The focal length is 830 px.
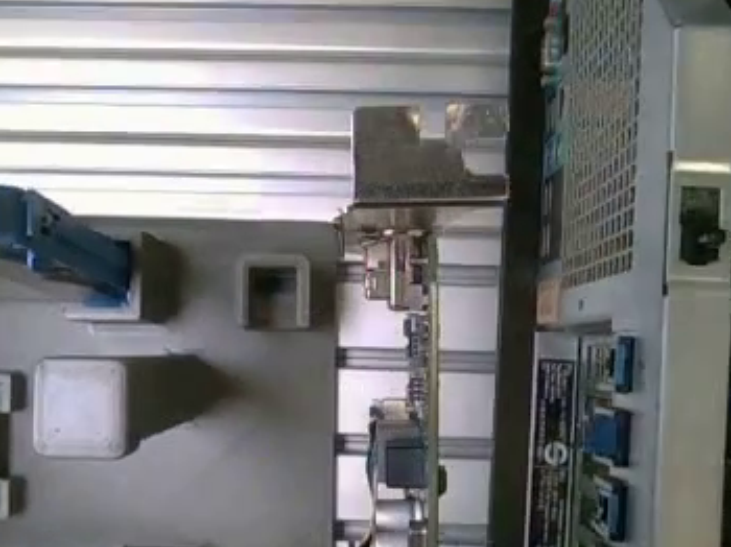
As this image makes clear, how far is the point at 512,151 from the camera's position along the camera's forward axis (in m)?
0.367

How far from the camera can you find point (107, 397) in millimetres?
227

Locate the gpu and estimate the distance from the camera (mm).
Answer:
(406,439), 137 mm

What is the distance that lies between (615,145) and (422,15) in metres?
0.160

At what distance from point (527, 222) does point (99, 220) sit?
19.5cm

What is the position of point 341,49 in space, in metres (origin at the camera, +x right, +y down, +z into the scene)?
(-0.012, -0.103, 0.390)

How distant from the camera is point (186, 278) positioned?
37.3cm

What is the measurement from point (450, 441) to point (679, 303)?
0.183 m

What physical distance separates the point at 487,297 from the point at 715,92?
0.180m

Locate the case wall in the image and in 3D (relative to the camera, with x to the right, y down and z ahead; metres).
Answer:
[579, 353], at (0.092, 0.035, 0.357)

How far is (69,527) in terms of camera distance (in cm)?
35.8

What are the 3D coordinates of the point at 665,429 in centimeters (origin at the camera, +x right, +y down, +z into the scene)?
(7.3, 3.8, 20.2)

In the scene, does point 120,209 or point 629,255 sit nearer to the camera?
point 629,255

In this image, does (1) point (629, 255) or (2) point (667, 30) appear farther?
(1) point (629, 255)

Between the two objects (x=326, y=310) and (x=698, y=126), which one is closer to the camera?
(x=698, y=126)

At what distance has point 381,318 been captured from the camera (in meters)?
0.376

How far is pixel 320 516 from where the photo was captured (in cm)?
36.1

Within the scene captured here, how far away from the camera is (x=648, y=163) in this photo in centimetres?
22.7

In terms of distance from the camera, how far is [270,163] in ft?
1.261
